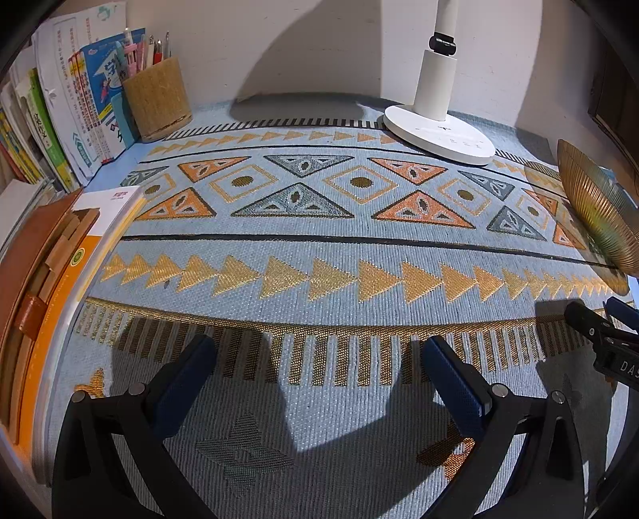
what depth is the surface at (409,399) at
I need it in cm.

Roughly 9.5 cm.

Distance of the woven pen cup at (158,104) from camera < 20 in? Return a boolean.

True

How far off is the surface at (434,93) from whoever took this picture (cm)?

Roughly 23.1 cm.

